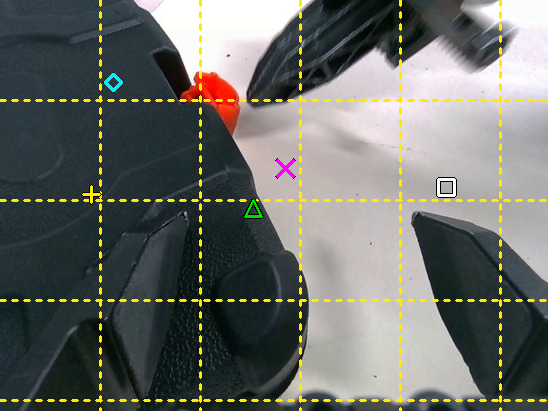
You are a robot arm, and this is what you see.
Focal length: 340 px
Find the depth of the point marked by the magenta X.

Approximately 7.2 inches.

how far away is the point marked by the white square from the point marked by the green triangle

Approximately 4.8 inches.

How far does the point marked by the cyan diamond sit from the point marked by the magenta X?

Approximately 3.6 inches.

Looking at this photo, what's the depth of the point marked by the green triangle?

Approximately 4.3 inches.

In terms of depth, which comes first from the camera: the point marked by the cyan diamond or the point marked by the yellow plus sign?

The point marked by the yellow plus sign.

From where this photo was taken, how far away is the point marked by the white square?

Approximately 7.1 inches.

